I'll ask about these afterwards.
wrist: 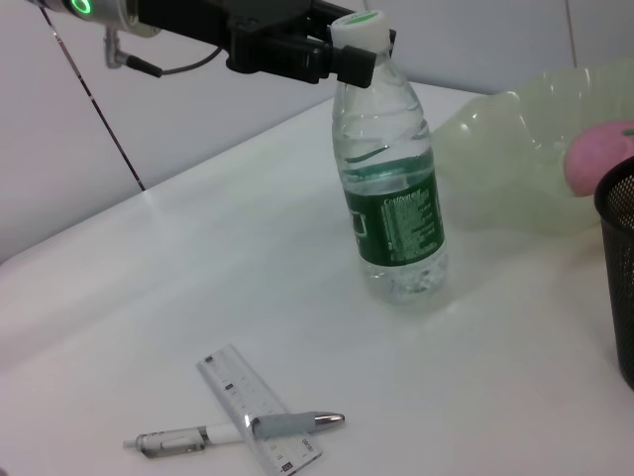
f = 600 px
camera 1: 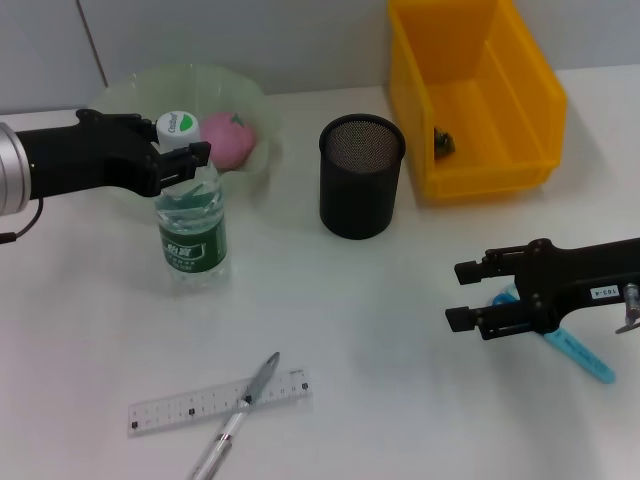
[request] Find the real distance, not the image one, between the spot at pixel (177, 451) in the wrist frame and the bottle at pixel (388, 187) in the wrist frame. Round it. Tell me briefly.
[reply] Straight line: 0.21m.
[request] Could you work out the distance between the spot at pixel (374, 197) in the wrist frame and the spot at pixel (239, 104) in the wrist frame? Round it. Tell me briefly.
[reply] Straight line: 0.54m.
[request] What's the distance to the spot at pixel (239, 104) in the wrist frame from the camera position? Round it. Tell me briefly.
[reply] Roughly 0.85m from the viewpoint.
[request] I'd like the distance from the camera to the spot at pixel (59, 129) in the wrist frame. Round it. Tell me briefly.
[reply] 0.77m, roughly.
